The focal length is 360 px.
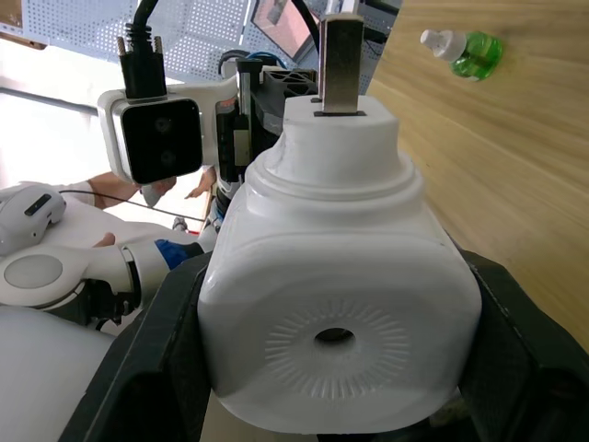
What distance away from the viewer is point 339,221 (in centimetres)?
6.6

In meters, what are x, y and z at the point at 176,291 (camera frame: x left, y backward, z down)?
(0.024, -0.074, 0.015)

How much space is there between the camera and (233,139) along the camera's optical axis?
0.200 m

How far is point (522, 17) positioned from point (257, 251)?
41.8 centimetres

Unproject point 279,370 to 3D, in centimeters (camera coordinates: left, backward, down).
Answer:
(0.3, -7.8, 3.3)

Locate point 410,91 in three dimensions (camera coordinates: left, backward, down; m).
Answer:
(-0.161, -0.501, -0.176)

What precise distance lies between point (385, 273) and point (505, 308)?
2.3 centimetres

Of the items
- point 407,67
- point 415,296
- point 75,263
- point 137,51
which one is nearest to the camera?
point 415,296

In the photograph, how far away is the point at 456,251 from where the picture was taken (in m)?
0.068

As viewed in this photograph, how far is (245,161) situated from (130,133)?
60 mm

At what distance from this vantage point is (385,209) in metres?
0.067

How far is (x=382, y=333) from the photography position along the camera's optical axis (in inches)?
2.86

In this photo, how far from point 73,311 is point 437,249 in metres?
0.326

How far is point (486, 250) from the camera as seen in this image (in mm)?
337

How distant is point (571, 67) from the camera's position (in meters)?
0.295

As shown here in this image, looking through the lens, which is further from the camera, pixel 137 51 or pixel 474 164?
pixel 474 164

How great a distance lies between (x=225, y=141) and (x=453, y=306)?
162 mm

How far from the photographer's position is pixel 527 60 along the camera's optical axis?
13.17 inches

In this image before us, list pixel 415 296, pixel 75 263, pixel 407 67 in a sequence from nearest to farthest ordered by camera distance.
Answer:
pixel 415 296 → pixel 75 263 → pixel 407 67

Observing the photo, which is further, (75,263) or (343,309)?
(75,263)

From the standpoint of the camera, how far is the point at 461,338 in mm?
71

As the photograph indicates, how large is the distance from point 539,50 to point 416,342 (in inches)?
14.48

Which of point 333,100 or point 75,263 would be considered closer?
point 333,100
